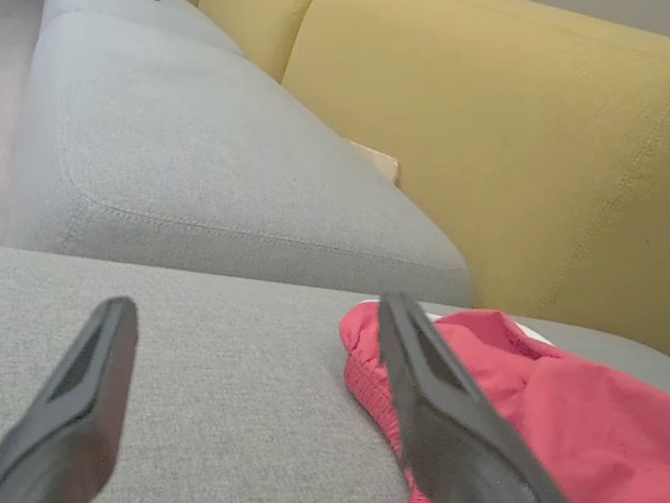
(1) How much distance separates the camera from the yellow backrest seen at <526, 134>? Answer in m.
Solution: It's roughly 0.878 meters from the lens.
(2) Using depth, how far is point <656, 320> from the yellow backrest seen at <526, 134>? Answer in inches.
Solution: Close to 12.3 inches.
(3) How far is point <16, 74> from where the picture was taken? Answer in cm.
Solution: I'd estimate 191.6 centimeters.
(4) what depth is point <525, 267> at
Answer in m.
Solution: 0.839 meters from the camera.
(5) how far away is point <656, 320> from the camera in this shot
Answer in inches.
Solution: Close to 35.1 inches.
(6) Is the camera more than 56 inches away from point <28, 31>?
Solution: yes
